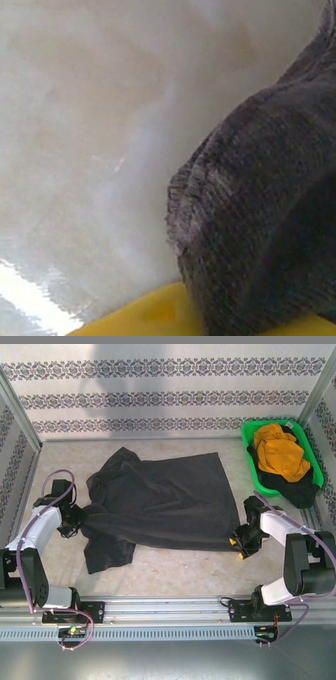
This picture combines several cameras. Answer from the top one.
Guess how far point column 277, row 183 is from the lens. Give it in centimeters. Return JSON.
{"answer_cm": 7.7}

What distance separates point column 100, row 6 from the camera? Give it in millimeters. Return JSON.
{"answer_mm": 139}

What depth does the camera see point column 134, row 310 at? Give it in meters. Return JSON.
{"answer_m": 0.084}

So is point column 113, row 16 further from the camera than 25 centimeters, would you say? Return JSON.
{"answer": false}

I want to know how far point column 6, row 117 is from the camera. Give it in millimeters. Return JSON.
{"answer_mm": 146}

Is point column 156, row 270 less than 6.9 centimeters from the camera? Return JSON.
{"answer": false}

